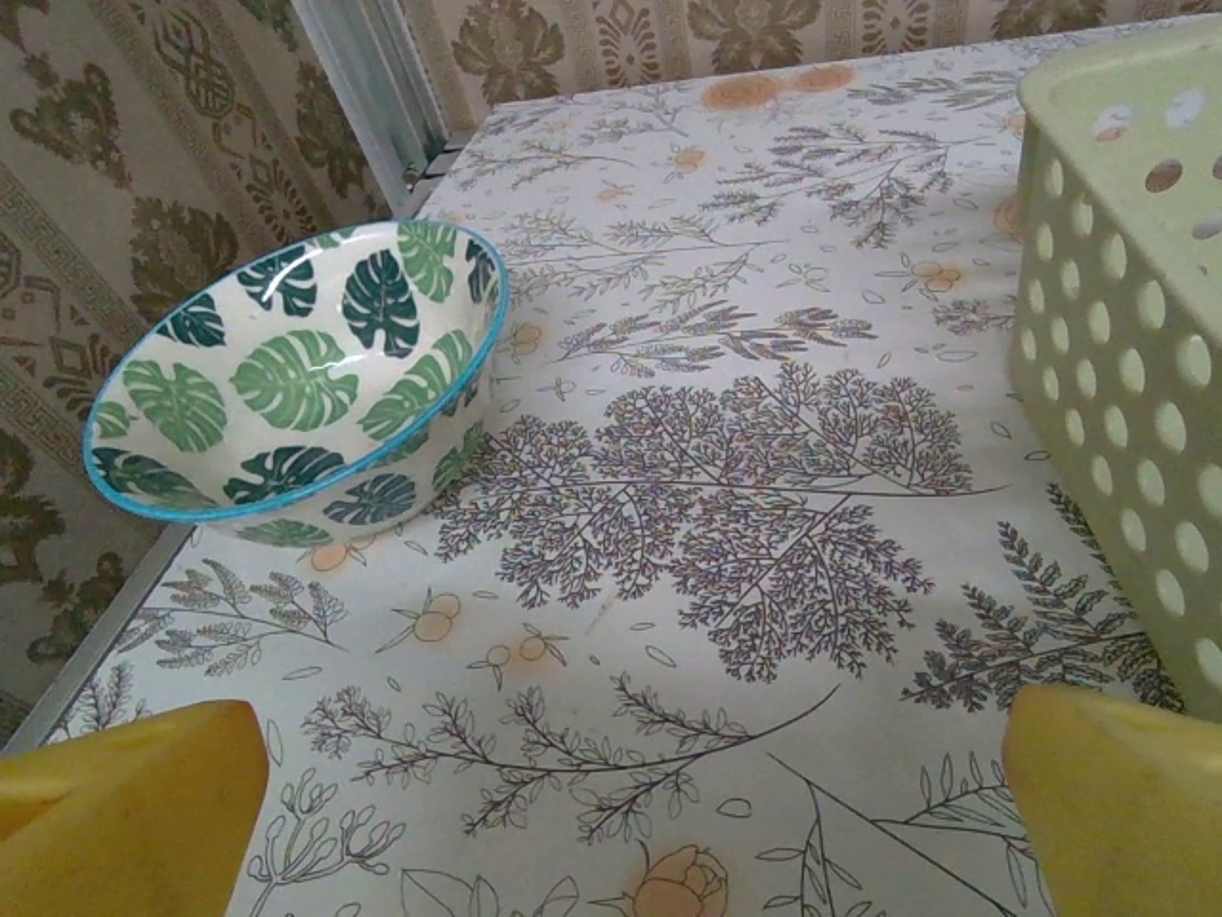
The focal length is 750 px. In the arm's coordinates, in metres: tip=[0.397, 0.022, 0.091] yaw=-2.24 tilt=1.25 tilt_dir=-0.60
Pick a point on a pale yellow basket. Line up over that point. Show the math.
Pale yellow basket: at (1127, 325)
Where the gripper would land: (703, 896)
Gap right in the image ~ 0.091 m
Gap up in the image ~ 0.068 m
Image right, in the arm's axes = (cos(yaw), sin(yaw)) = (cos(-2.24), sin(-2.24)) = (-0.620, -0.784)
Image up, in the arm's axes = (-sin(yaw), cos(yaw)) = (0.784, -0.620)
Move = gap right * image right + gap up * image up = 0.091 * (-0.620, -0.784) + 0.068 * (0.784, -0.620) = (-0.003, -0.114) m
New position = tip + move = (0.397, 0.022) + (-0.003, -0.114) = (0.394, -0.092) m
Distance to move = sqrt((-0.003)**2 + (-0.114)**2) = 0.114 m
Lined up already (within 0.02 m)? 0.114 >= 0.02, so no
